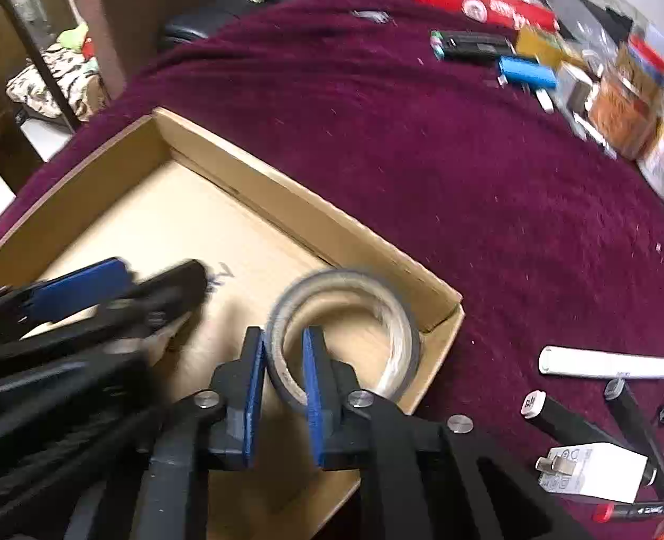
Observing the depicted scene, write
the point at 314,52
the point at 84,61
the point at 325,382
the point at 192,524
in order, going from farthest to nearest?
the point at 84,61 > the point at 314,52 > the point at 325,382 > the point at 192,524

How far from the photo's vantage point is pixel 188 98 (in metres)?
0.222

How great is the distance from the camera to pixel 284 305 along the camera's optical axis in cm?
12.2

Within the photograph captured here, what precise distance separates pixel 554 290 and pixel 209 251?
0.648 feet

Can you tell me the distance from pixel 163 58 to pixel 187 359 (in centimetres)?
30.1

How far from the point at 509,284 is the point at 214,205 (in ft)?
0.559

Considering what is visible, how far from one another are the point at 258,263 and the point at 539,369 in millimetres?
157

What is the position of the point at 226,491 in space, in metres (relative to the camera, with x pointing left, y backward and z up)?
(0.039, -0.107, -0.092)

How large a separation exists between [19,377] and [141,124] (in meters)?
0.171

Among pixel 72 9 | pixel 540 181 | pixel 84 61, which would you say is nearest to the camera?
pixel 540 181

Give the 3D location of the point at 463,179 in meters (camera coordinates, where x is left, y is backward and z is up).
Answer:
(-0.088, -0.196, 0.057)

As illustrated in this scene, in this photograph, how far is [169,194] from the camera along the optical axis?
17.3 cm

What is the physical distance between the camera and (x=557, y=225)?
184mm

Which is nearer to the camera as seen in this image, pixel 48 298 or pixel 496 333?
pixel 48 298

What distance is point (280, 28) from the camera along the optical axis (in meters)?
0.285

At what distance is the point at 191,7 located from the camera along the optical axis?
89.8 centimetres

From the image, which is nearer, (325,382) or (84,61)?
(325,382)

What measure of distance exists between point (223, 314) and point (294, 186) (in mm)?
65

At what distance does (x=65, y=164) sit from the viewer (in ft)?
0.602

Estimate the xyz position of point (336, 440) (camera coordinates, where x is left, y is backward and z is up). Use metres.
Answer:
(-0.002, -0.069, -0.040)

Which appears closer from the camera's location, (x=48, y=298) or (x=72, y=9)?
(x=48, y=298)

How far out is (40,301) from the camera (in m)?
0.098

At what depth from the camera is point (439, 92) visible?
0.801 feet
